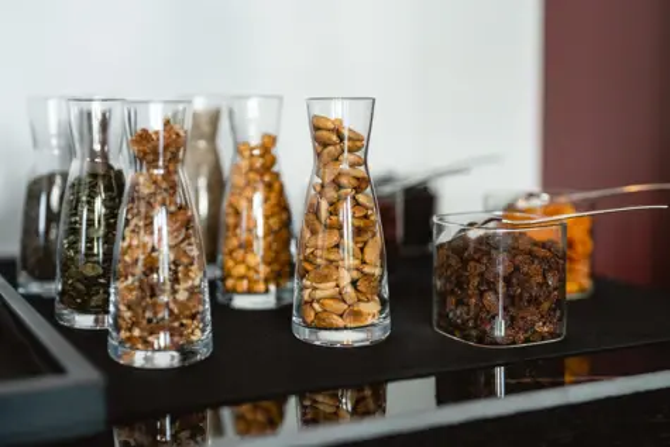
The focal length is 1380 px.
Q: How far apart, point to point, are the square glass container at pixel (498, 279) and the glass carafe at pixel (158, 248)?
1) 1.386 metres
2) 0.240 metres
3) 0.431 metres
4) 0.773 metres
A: 2
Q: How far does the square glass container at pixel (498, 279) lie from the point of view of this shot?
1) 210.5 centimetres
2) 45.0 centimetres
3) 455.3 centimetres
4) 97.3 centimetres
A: 4
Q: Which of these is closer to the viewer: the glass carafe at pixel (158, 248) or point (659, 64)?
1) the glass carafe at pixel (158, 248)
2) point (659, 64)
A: 1
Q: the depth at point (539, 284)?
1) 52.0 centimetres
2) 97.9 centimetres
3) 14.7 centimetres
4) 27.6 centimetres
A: 2
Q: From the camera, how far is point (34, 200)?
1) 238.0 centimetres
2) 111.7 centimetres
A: 2
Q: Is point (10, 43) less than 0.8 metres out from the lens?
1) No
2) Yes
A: 1
